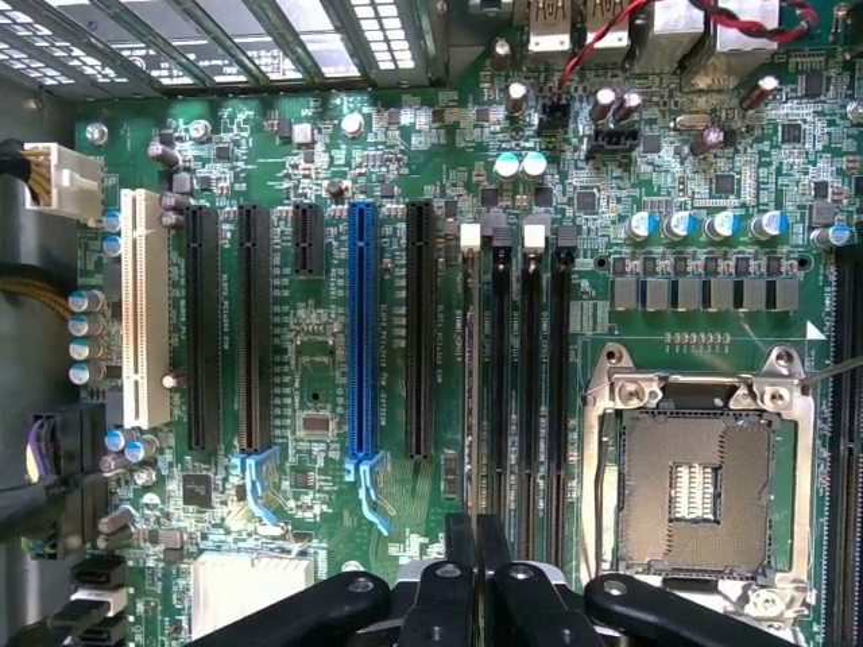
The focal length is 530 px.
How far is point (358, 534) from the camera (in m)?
0.20
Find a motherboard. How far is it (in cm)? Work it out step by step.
Position in the image: (399, 309)
Edge pixels: (96, 347), (831, 345)
Apparent size = sqrt((831 - 96)^2 + (347 - 345)^2) = 735 px
Real size ≈ 26.5 cm
Distance = focal length * real size / apparent size = 530 * 26.5 / 735 = 19.1 cm
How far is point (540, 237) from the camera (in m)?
0.17
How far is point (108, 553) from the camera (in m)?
0.21
